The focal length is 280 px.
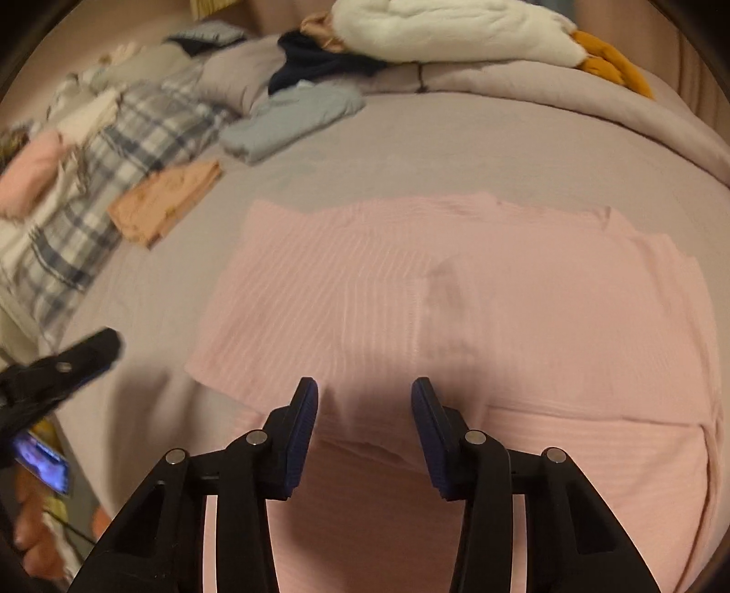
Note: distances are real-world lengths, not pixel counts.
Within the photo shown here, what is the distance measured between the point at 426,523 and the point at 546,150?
37.3cm

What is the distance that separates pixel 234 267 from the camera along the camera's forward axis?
0.573ft

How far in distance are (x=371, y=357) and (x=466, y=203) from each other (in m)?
0.150

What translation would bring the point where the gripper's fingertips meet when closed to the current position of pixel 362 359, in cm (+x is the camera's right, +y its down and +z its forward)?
(-0.2, -1.3, 2.1)

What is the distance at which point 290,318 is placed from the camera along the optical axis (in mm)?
172

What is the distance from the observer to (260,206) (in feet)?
0.647

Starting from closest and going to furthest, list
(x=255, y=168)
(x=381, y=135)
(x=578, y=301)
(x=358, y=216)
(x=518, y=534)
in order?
(x=518, y=534), (x=578, y=301), (x=358, y=216), (x=381, y=135), (x=255, y=168)

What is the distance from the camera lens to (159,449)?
0.156 m

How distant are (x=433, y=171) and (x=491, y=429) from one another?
236 mm

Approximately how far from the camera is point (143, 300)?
0.261 metres

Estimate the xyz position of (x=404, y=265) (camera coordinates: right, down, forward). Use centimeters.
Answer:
(2.6, -3.2, 18.1)

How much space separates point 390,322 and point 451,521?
0.112m

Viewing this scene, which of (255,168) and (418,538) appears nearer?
(418,538)

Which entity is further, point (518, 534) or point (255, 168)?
point (255, 168)

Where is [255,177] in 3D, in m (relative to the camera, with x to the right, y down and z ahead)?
(-0.152, -0.193, 0.340)

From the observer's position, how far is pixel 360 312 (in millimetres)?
166

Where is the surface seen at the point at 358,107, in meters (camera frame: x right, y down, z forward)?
(-0.009, -0.357, 0.391)

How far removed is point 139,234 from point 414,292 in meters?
0.438

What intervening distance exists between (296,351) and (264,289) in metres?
0.047

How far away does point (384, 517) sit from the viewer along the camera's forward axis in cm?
11.0

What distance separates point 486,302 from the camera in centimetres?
15.6

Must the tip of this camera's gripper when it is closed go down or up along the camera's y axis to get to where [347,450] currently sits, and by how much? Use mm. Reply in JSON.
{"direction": "down", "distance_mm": 34}

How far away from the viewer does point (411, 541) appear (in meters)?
0.101

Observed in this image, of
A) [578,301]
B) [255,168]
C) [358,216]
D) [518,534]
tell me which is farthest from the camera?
[255,168]

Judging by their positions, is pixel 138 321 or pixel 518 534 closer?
pixel 518 534

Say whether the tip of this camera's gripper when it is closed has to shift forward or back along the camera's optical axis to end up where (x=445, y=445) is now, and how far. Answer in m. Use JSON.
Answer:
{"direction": "back", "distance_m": 0.054}

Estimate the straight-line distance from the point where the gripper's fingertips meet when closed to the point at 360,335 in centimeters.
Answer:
3.8
